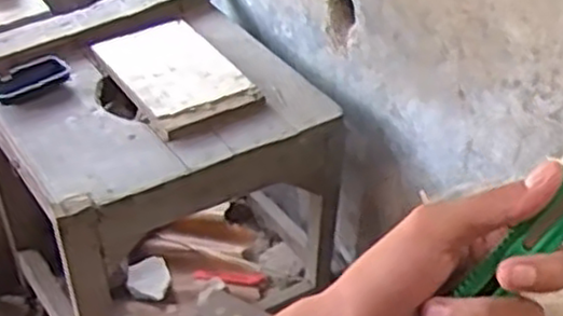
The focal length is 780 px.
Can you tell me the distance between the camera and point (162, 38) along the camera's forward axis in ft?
3.976

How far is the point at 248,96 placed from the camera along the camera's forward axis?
110.9 cm

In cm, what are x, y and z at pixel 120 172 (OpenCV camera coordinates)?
(-21.1, 1.9, 103.1)

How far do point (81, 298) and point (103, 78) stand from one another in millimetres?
321

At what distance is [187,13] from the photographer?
1300 mm

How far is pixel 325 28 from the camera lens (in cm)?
116.0

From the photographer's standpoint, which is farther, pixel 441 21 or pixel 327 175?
pixel 327 175

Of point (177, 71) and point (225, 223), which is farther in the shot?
point (225, 223)

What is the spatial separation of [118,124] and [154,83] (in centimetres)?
9.1

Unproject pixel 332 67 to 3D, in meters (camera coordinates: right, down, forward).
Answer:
(0.079, -0.138, 1.189)

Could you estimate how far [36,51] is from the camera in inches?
45.98

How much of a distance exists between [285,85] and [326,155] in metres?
0.139

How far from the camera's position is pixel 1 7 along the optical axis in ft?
4.242

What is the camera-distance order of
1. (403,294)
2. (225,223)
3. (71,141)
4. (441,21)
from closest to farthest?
(403,294) → (441,21) → (71,141) → (225,223)

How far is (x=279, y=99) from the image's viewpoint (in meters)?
1.114

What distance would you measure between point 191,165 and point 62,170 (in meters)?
0.181

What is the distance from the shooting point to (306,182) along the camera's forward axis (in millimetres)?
1113

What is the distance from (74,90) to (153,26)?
16.6cm

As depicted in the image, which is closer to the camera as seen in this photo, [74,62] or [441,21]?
[441,21]

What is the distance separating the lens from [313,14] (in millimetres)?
1176

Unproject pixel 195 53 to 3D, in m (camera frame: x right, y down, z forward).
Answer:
(-0.128, -0.156, 1.177)

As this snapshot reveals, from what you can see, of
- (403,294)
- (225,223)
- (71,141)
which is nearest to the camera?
(403,294)

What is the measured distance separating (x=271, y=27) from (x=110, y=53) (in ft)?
0.864
